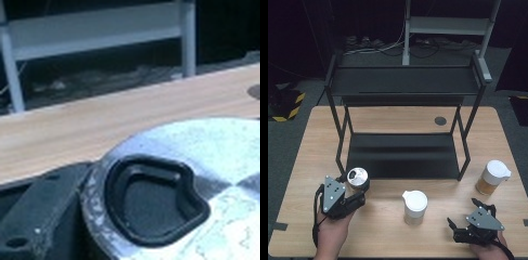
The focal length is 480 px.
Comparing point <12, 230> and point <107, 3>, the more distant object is point <107, 3>.
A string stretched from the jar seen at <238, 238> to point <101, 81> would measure 91 in.
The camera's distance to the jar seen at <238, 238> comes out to 3 in.
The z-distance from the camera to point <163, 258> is 3 in.
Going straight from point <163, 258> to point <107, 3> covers 86 in.
